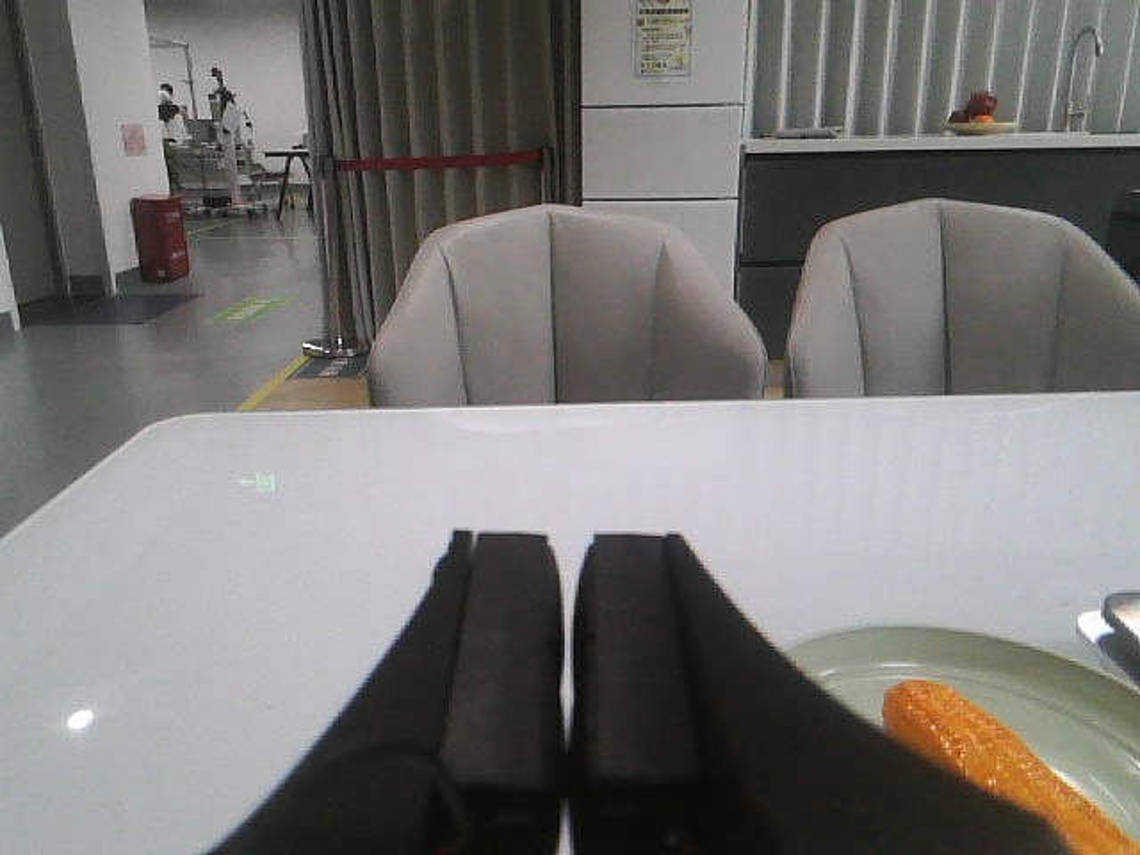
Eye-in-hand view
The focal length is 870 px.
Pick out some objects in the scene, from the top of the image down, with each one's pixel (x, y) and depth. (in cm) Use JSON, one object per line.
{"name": "beige upholstered chair", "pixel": [921, 296], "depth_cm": 117.8}
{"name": "beige upholstered chair", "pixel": [542, 303], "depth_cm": 116.2}
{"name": "orange bumpy vegetable", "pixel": [936, 720], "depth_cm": 35.8}
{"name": "light green plate", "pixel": [1083, 722], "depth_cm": 39.6}

